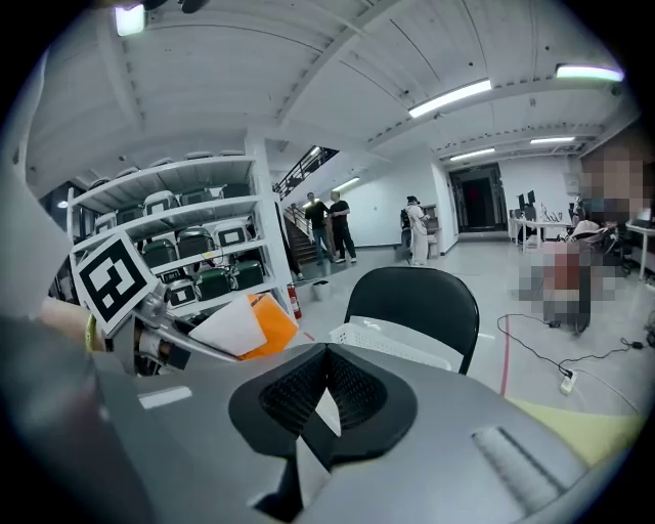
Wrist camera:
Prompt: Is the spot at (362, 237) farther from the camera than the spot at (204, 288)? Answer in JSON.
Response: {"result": true}

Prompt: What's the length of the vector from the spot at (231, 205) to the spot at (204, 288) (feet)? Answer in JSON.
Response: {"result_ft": 2.6}

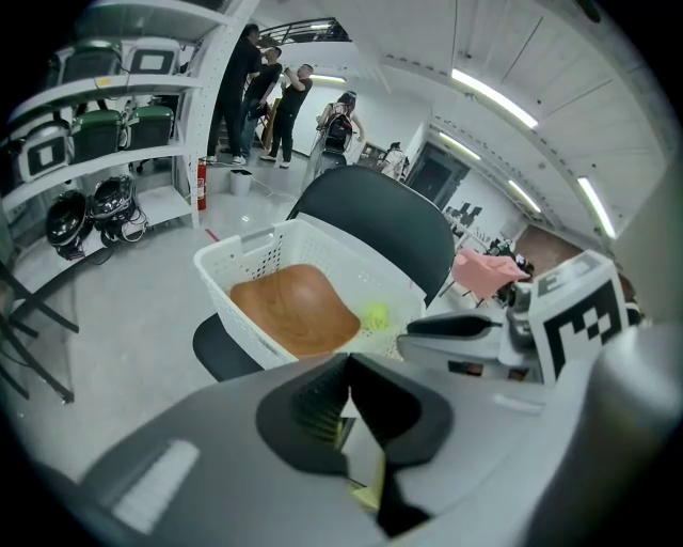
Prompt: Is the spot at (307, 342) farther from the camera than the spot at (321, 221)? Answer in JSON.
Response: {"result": false}

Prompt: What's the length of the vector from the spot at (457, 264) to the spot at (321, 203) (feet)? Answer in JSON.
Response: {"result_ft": 6.1}

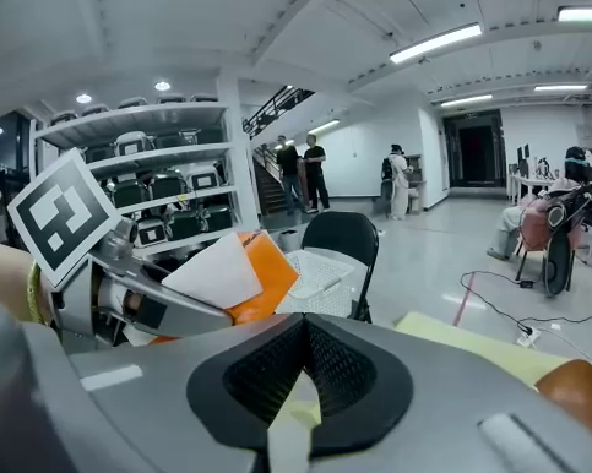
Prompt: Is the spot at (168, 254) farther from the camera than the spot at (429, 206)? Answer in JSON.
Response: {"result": false}

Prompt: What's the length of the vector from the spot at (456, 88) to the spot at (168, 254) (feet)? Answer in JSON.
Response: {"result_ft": 20.2}

